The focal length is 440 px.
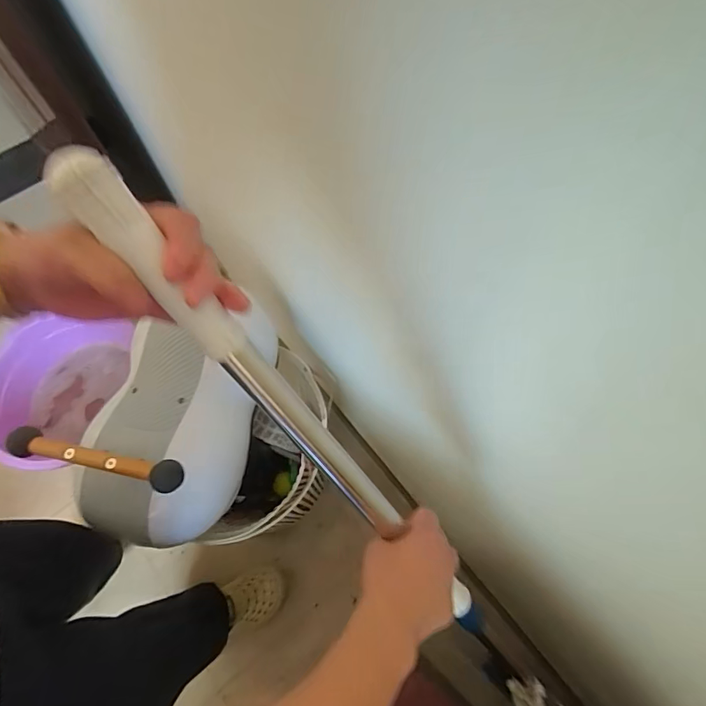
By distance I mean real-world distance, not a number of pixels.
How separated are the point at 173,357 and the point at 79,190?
1.619 ft

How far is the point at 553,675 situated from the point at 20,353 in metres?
1.443

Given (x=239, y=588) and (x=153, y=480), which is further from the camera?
(x=239, y=588)

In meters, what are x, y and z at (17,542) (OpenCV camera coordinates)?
(-0.434, 0.245, 0.570)

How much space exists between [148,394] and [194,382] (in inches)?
2.72

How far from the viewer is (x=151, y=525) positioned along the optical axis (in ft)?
2.065

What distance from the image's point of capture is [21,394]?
118.0cm

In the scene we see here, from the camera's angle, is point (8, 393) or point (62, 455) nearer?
point (62, 455)

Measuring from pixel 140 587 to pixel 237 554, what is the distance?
0.754 feet

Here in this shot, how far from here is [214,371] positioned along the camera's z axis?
697mm

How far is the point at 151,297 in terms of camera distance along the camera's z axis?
0.248m

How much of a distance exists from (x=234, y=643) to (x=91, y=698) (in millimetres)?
579

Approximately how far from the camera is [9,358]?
1.160m

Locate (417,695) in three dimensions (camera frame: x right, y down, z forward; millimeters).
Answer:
(80, 426, 548)

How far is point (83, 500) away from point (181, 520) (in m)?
0.137

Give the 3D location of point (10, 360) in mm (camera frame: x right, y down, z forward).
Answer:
(-905, 21, 1164)

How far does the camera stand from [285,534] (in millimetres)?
1119

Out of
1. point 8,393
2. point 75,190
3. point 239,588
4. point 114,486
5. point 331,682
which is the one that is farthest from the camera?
point 8,393

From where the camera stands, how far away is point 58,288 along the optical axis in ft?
0.812

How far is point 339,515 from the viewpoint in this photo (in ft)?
3.647

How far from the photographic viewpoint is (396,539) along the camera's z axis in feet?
1.260

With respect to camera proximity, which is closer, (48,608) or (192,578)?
(48,608)

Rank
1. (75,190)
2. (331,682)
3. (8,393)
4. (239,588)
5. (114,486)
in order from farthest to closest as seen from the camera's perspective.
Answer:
(8,393), (239,588), (114,486), (331,682), (75,190)
